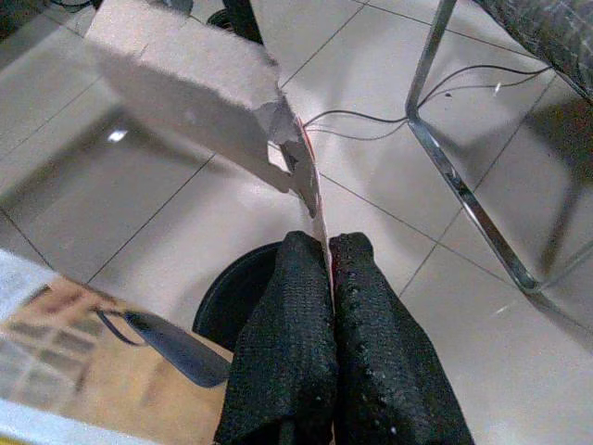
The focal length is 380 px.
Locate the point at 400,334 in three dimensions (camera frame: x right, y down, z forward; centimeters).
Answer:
(1.7, 1.9, 6.2)

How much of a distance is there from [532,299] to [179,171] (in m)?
0.801

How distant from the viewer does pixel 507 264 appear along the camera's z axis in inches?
27.57

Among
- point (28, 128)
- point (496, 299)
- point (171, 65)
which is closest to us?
point (171, 65)

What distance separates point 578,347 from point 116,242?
93.7cm

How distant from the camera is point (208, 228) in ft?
2.756

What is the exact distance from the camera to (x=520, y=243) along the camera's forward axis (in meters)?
0.712

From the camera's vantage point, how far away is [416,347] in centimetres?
6.2

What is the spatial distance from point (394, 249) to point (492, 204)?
21.9 centimetres

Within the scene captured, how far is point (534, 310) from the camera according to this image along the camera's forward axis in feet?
2.167

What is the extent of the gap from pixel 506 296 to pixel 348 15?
2.755 feet

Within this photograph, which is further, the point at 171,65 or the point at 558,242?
the point at 558,242

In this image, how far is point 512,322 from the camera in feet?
2.160

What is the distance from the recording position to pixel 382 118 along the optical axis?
34.84 inches

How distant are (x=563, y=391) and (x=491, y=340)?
4.67 inches

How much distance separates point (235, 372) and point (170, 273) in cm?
80.5

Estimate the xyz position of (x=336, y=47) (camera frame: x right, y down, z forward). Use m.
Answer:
(0.099, -0.464, 1.004)

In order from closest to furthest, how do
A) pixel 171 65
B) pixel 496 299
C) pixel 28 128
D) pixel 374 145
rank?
1. pixel 171 65
2. pixel 496 299
3. pixel 374 145
4. pixel 28 128

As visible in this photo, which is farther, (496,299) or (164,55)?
(496,299)

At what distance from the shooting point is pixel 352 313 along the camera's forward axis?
6.5 centimetres

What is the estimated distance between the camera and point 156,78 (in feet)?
0.348

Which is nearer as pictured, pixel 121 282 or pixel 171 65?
pixel 171 65

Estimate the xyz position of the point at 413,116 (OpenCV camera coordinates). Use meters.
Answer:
(0.262, -0.240, 0.864)
